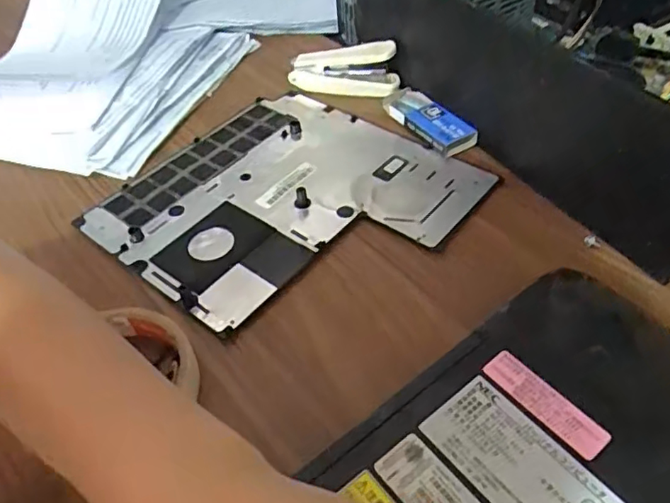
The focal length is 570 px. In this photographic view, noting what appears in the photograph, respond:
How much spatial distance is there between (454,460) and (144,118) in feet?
1.186

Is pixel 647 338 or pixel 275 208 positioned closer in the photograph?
pixel 647 338

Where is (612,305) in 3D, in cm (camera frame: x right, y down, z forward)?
(13.8, 2.7, 28.2)

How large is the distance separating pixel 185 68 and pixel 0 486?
0.364 metres

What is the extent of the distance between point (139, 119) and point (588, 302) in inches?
14.18

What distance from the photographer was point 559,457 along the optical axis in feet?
0.764

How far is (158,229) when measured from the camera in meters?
0.384

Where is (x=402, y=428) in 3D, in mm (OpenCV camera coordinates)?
(29, 77, 245)

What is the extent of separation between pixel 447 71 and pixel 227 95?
0.617 ft

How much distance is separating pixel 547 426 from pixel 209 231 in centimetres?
24.0

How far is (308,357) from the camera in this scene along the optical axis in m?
0.310

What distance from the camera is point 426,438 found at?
0.790 ft

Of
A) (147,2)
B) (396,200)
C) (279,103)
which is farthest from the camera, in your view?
(147,2)

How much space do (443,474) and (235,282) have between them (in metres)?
0.172

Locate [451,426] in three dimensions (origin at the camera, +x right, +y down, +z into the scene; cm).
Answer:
(5.0, 7.5, 24.3)

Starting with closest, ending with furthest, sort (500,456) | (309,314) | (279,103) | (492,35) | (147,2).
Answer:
(500,456), (309,314), (492,35), (279,103), (147,2)

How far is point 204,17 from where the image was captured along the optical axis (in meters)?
0.572

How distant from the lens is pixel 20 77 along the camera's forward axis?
53.9cm

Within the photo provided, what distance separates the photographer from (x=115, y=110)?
46.5 cm

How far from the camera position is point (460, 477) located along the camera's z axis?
0.757 ft

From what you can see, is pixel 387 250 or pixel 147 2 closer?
pixel 387 250

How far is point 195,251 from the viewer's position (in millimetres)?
366

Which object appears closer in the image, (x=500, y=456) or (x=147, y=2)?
(x=500, y=456)
